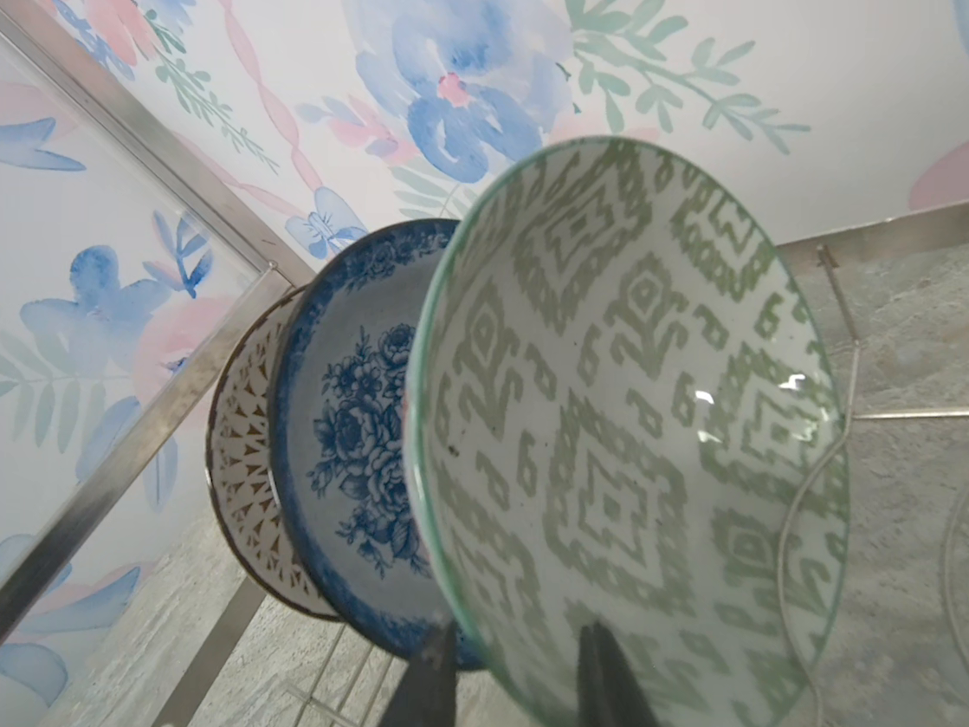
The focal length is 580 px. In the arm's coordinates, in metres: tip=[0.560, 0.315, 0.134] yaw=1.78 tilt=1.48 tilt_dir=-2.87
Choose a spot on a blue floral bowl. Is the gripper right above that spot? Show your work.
Blue floral bowl: pixel (349, 437)
Spot straight below the gripper: (527, 658)
Gap right in the image ≈ -0.059 m
Gap up in the image ≈ 0.077 m
Image right, in the arm's axes = (cos(yaw), sin(yaw)) = (cos(1.78), sin(1.78)) = (-0.208, 0.978)
Image up, in the arm's axes = (-sin(yaw), cos(yaw)) = (-0.978, -0.208)
Move = gap right × image right + gap up × image up = -0.059 × (-0.208, 0.978) + 0.077 × (-0.978, -0.208) = (-0.063, -0.074) m
New position = tip + move = (0.560, 0.315) + (-0.063, -0.074) = (0.497, 0.241) m
Length of the move = √((-0.063)² + (-0.074)²) = 0.097 m
Lined up (within 0.02 m)? 0.097 ≥ 0.02, so no
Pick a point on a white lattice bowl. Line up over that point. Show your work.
White lattice bowl: pixel (242, 454)
Spot straight below the gripper: (527, 658)
Gap right in the image ≈ -0.093 m
Gap up in the image ≈ 0.080 m
Image right, in the arm's axes = (cos(yaw), sin(yaw)) = (cos(1.78), sin(1.78)) = (-0.208, 0.978)
Image up, in the arm's axes = (-sin(yaw), cos(yaw)) = (-0.978, -0.208)
Move = gap right × image right + gap up × image up = -0.093 × (-0.208, 0.978) + 0.080 × (-0.978, -0.208) = (-0.059, -0.108) m
New position = tip + move = (0.560, 0.315) + (-0.059, -0.108) = (0.501, 0.207) m
Length of the move = √((-0.059)² + (-0.108)²) = 0.123 m
Already lined up (within 0.02 m)? 0.123 ≥ 0.02, so no
